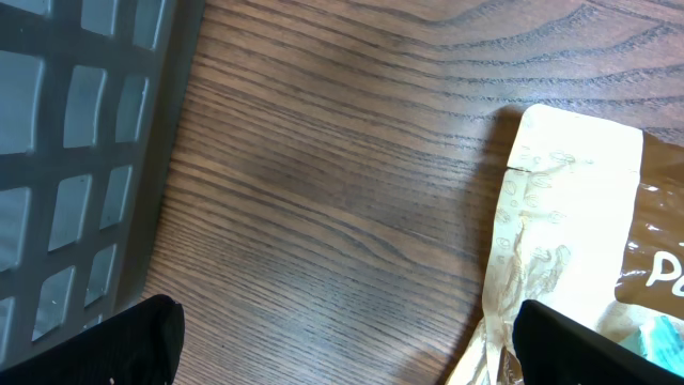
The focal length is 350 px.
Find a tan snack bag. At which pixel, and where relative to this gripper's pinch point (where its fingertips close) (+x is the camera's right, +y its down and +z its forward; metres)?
[566,215], offset (0.082, -0.026, 0.030)

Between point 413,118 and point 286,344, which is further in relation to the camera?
point 286,344

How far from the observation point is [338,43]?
6.51 inches

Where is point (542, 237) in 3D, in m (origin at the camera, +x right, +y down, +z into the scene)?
(0.073, 0.016, 0.127)

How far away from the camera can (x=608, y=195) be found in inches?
4.86

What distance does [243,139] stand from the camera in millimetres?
181

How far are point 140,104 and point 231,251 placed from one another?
91mm

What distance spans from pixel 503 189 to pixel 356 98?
7.9cm

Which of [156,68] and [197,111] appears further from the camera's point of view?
[197,111]

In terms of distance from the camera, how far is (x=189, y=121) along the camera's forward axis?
185mm

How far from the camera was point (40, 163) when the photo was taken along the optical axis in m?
0.10

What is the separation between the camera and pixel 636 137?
128 millimetres

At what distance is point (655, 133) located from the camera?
14.9 cm

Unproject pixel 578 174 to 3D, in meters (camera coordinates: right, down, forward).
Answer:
(0.087, -0.007, 0.127)

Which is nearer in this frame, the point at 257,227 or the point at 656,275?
the point at 656,275

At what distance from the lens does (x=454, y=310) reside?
17.8 centimetres

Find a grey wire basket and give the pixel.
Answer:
[75, 140]

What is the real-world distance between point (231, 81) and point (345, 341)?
0.497 ft

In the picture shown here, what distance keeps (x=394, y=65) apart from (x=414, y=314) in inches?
4.95
